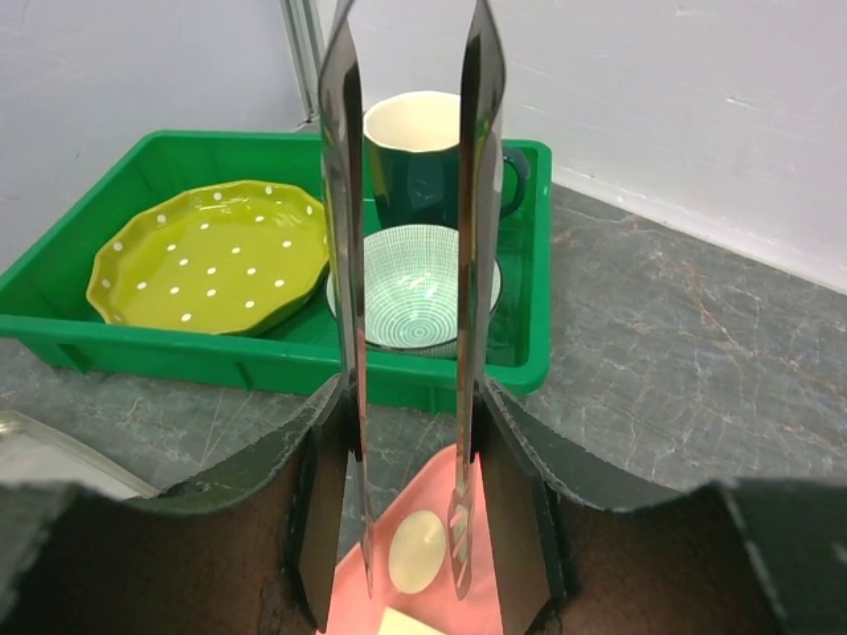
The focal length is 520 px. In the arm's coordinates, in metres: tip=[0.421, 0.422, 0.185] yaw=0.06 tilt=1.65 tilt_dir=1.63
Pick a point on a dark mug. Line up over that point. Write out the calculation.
Dark mug: pixel (413, 126)
Spot straight below the gripper: (429, 577)
Gap right in the picture ≈ -0.003 m
Gap up in the picture ≈ 0.269 m
Picture right, in the arm's axes = (cos(yaw), sin(yaw)) = (cos(0.06), sin(0.06)) = (0.998, 0.060)
Picture up, in the arm's axes = (-sin(yaw), cos(yaw)) = (-0.060, 0.998)
Move = gap right × picture right + gap up × picture up = -0.003 × (0.998, 0.060) + 0.269 × (-0.060, 0.998) = (-0.019, 0.268) m
Goal = tip + move = (0.421, 0.422) + (-0.019, 0.268) = (0.402, 0.690) m
Distance to move = √((-0.019)² + 0.268²) = 0.269 m
Lined up already (within 0.02 m)? 0.269 ≥ 0.02, so no
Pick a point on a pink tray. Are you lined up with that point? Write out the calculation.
Pink tray: pixel (354, 614)
Spot straight below the gripper: (429, 577)
Gap right in the picture ≈ -0.037 m
Gap up in the picture ≈ -0.015 m
Picture right, in the arm's axes = (cos(yaw), sin(yaw)) = (cos(0.06), sin(0.06)) = (0.998, 0.060)
Picture up, in the arm's axes = (-sin(yaw), cos(yaw)) = (-0.060, 0.998)
Move = gap right × picture right + gap up × picture up = -0.037 × (0.998, 0.060) + (-0.015) × (-0.060, 0.998) = (-0.036, -0.017) m
Goal = tip + move = (0.421, 0.422) + (-0.036, -0.017) = (0.385, 0.405) m
Distance to move = √((-0.036)² + (-0.017)²) = 0.040 m
Lined up (within 0.02 m)? 0.040 ≥ 0.02, so no
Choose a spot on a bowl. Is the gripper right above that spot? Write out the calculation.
Bowl: pixel (410, 258)
Spot straight below the gripper: (429, 577)
Gap right in the picture ≈ -0.008 m
Gap up in the picture ≈ 0.197 m
Picture right, in the arm's axes = (cos(yaw), sin(yaw)) = (cos(0.06), sin(0.06)) = (0.998, 0.060)
Picture up, in the arm's axes = (-sin(yaw), cos(yaw)) = (-0.060, 0.998)
Move = gap right × picture right + gap up × picture up = -0.008 × (0.998, 0.060) + 0.197 × (-0.060, 0.998) = (-0.020, 0.196) m
Goal = tip + move = (0.421, 0.422) + (-0.020, 0.196) = (0.401, 0.618) m
Distance to move = √((-0.020)² + 0.196²) = 0.197 m
Lined up (within 0.02 m)? 0.197 ≥ 0.02, so no
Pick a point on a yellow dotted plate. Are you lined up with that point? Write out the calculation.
Yellow dotted plate: pixel (225, 258)
Spot straight below the gripper: (429, 577)
Gap right in the picture ≈ -0.164 m
Gap up in the picture ≈ 0.249 m
Picture right, in the arm's axes = (cos(yaw), sin(yaw)) = (cos(0.06), sin(0.06)) = (0.998, 0.060)
Picture up, in the arm's axes = (-sin(yaw), cos(yaw)) = (-0.060, 0.998)
Move = gap right × picture right + gap up × picture up = -0.164 × (0.998, 0.060) + 0.249 × (-0.060, 0.998) = (-0.179, 0.239) m
Goal = tip + move = (0.421, 0.422) + (-0.179, 0.239) = (0.242, 0.661) m
Distance to move = √((-0.179)² + 0.239²) = 0.299 m
Lined up (within 0.02 m)? 0.299 ≥ 0.02, so no
